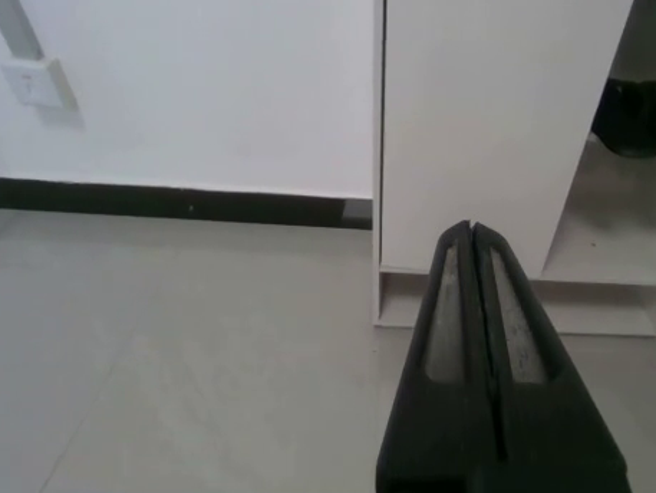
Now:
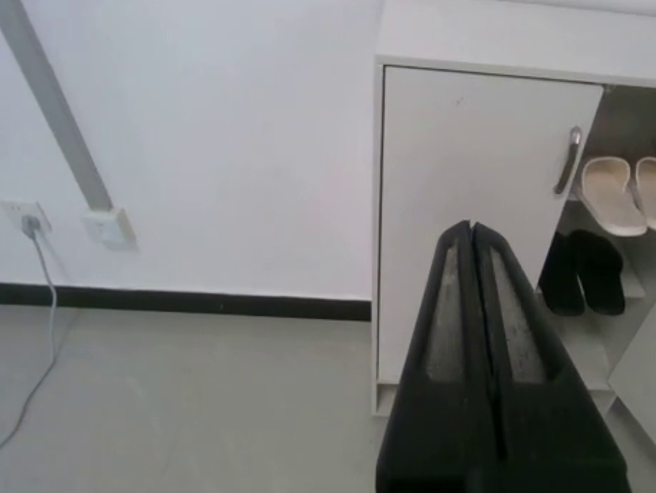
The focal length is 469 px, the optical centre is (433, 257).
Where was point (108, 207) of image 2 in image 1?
[37, 55]
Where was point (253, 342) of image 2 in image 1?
[226, 248]
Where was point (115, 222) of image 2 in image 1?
[48, 76]
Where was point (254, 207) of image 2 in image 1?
[225, 56]
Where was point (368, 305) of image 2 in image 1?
[369, 208]
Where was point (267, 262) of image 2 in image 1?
[243, 142]
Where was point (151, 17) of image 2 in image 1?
out of view
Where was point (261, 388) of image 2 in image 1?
[234, 297]
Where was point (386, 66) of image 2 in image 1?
out of view
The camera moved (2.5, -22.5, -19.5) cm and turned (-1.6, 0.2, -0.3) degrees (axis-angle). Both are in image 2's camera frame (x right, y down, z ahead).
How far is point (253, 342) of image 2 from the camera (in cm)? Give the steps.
Same point in image 1: (226, 248)
Lens distortion: small
With the camera's turn undone = (226, 248) rotated by (1.6, -0.2, 0.3) degrees = (224, 234)
Shift in y = 234 - 342 = -108 px
Pixels from centre = 234 - 257 = -23 px
Depth = (focal length × move down - pixels from centre × move ahead) / shift = (469 × (-22.5) - (-23) × (-19.5)) / (-108) = (-10552.5 - 448.5) / (-108) = -11001 / (-108) = 101.9 cm
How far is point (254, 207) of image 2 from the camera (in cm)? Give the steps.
Same point in image 1: (225, 56)
Lens distortion: small
With the camera's turn undone = (225, 56) rotated by (1.6, -0.2, 0.3) degrees = (222, 39)
Shift in y = 39 - 207 = -168 px
Pixels from centre = 39 - 257 = -218 px
Depth = (focal length × move down - pixels from centre × move ahead) / shift = (469 × (-22.5) - (-218) × (-19.5)) / (-168) = (-10552.5 - 4251) / (-168) = -14803.5 / (-168) = 88.1 cm
